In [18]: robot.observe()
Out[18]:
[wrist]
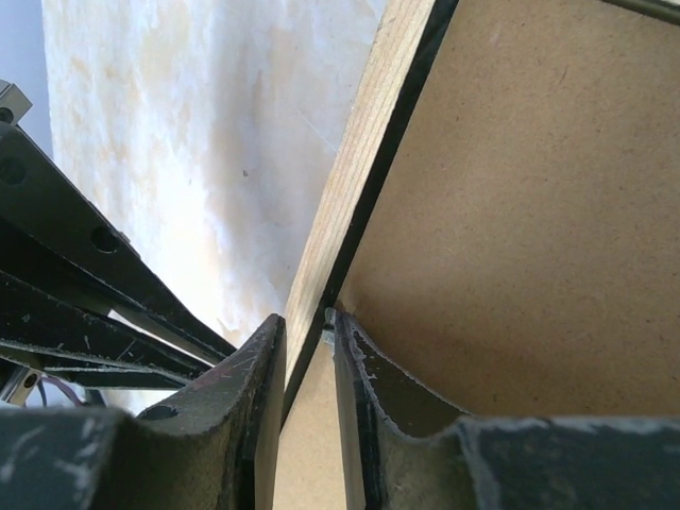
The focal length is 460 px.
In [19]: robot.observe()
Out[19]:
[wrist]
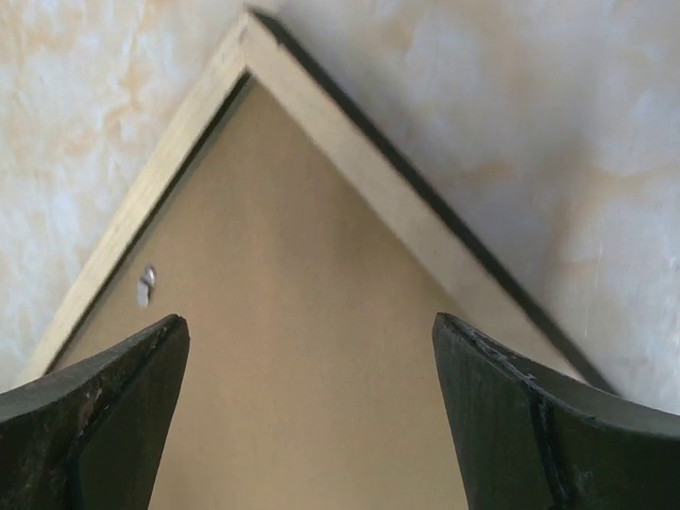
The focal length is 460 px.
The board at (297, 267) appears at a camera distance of 201 mm.
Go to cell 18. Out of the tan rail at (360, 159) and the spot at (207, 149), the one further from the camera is the spot at (207, 149).
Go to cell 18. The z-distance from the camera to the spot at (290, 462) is 200 mm.
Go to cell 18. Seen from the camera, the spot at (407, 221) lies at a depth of 126 mm.
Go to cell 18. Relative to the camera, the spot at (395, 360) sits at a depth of 137 mm.
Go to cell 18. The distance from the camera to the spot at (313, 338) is 163 mm.
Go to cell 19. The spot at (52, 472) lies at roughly 71 mm from the camera.
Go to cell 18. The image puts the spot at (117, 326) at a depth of 145 mm.
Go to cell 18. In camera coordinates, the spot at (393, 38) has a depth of 114 mm.
